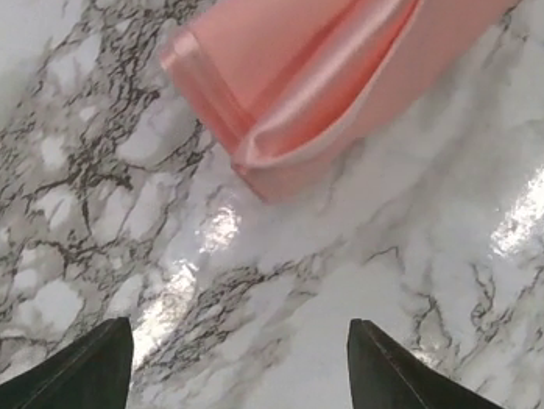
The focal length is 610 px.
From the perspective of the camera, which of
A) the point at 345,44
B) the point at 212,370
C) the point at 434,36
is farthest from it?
the point at 212,370

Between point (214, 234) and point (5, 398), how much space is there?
0.602 feet

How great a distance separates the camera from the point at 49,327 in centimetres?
27.0

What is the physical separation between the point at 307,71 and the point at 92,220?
0.123 meters

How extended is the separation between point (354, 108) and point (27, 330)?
0.572ft

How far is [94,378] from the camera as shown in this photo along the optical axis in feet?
0.379

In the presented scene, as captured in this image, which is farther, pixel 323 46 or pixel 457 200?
pixel 457 200

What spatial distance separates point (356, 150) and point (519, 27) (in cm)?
9.1

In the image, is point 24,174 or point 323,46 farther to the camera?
point 24,174

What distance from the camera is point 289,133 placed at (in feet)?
0.694

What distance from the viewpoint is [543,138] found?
277 mm

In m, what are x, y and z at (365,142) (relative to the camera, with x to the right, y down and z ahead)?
(0.041, -0.027, 0.276)

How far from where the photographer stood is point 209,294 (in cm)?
27.2

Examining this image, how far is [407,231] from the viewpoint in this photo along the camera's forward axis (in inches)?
10.79

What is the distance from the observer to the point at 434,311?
0.893ft

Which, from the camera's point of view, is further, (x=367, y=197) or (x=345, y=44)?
(x=367, y=197)

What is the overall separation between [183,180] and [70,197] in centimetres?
5.1

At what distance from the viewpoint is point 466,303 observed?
0.273 meters

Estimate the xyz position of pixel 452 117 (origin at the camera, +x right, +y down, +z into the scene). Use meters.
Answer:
(0.080, -0.038, 0.277)

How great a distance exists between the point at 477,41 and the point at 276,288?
0.141 metres

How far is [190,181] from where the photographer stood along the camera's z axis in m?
0.274

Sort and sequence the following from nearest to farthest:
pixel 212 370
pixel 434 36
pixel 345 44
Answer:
pixel 345 44 → pixel 434 36 → pixel 212 370

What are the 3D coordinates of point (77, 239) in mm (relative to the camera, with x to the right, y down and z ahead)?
(-88, 16, 272)
